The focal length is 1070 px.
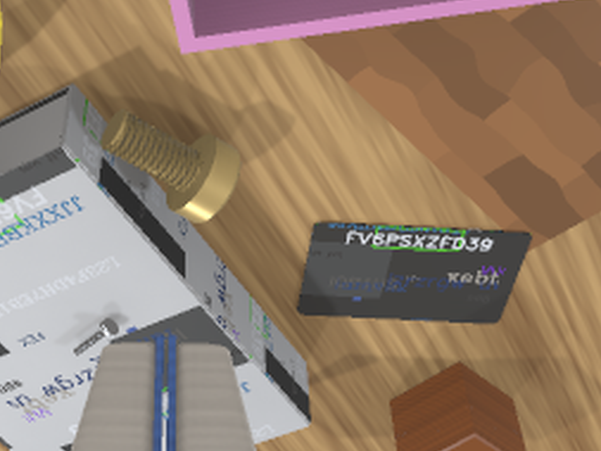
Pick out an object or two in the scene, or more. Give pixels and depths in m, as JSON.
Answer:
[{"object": "bolt", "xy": [184, 169], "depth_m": 0.368}, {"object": "cube", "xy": [459, 435], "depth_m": 0.459}, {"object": "card", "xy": [409, 271], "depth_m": 0.439}, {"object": "book", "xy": [43, 283], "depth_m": 0.385}]

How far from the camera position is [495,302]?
17.92 inches

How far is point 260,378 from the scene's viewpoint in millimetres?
430

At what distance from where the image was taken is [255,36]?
0.32 metres

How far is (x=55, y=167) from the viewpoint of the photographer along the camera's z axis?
0.35 m

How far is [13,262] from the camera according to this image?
14.80 inches

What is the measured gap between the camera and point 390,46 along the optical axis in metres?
0.36
